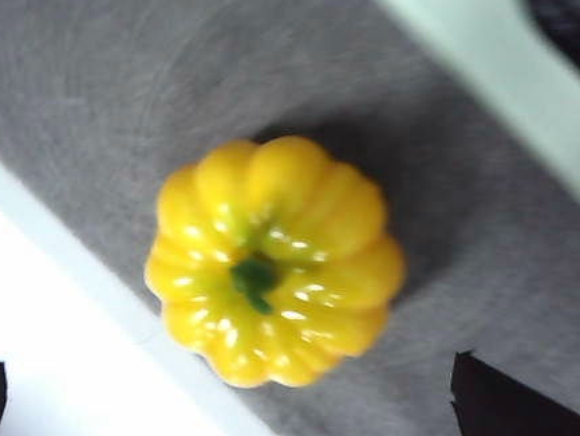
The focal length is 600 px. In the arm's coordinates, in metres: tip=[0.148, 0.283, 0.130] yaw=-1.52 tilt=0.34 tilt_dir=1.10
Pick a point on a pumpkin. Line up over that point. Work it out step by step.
Pumpkin: at (275, 263)
Going straight down, the gripper lands at: (288, 293)
Error right in the picture ≈ -0.005 m
Error up in the picture ≈ 0.009 m
Picture right, in the arm's axes = (cos(yaw), sin(yaw)) = (cos(-1.52), sin(-1.52)) = (0.051, -0.999)
Picture up, in the arm's axes = (-sin(yaw), cos(yaw)) = (0.999, 0.051)
Move = error right * picture right + error up * picture up = -0.005 * (0.051, -0.999) + 0.009 * (0.999, 0.051) = (0.009, 0.005) m
Goal = tip + move = (0.148, 0.283) + (0.009, 0.005) = (0.157, 0.288) m
Length of the move = sqrt(0.009^2 + 0.005^2) = 0.010 m
Lined up before the move (within 0.02 m)? 0.010 < 0.02, so yes
